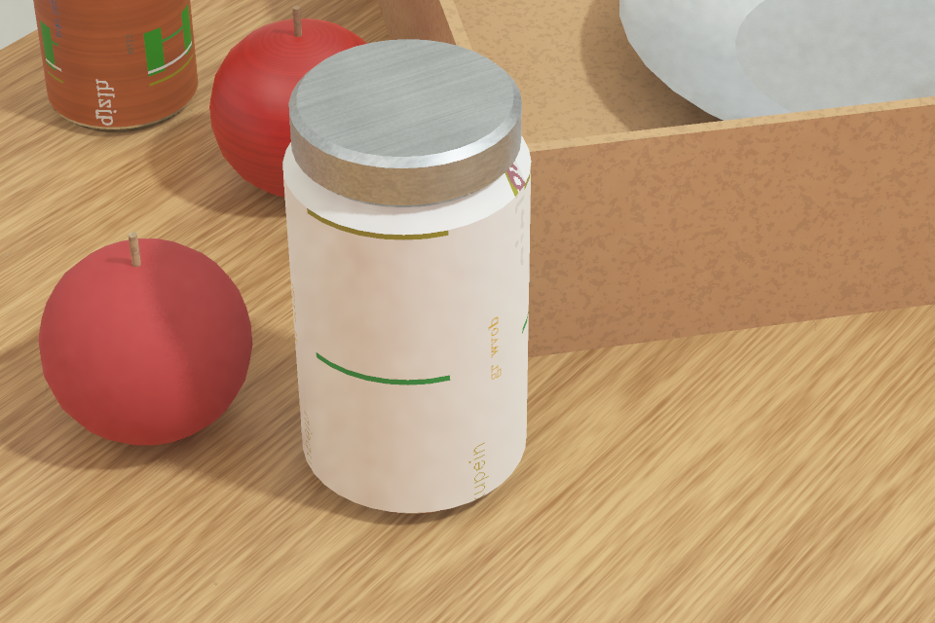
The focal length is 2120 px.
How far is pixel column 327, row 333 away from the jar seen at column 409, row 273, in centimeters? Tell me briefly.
Approximately 3.4 centimeters.
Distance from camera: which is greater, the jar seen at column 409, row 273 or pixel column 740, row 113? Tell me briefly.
Pixel column 740, row 113 is deeper.
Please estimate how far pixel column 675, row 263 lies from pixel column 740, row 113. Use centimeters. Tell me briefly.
It's about 10.0 centimeters.
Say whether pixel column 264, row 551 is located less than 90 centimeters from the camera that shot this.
Yes.
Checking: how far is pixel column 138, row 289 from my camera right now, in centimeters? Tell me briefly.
That's 58.0 centimeters.
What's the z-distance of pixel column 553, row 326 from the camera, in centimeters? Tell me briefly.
That's 63.5 centimeters.
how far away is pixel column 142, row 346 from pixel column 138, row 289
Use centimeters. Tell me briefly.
approx 1.6 centimeters
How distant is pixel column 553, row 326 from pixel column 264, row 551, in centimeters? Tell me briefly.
Around 11.7 centimeters, point to point.
